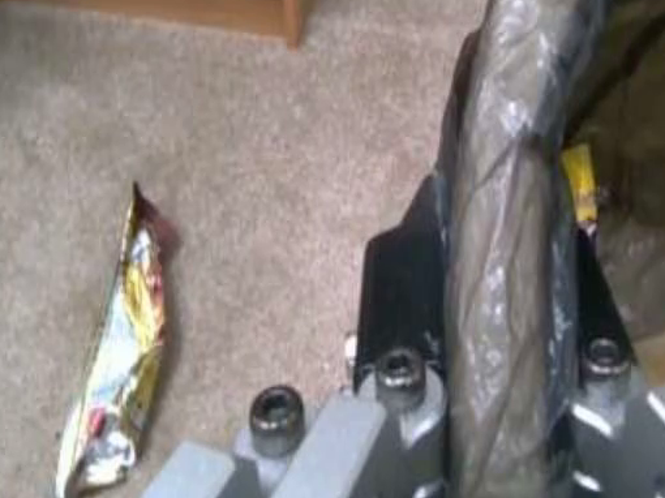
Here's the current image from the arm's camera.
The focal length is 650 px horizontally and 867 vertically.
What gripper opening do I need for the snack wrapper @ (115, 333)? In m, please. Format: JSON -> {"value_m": 0.060}
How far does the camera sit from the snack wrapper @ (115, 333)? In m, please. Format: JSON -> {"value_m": 0.550}
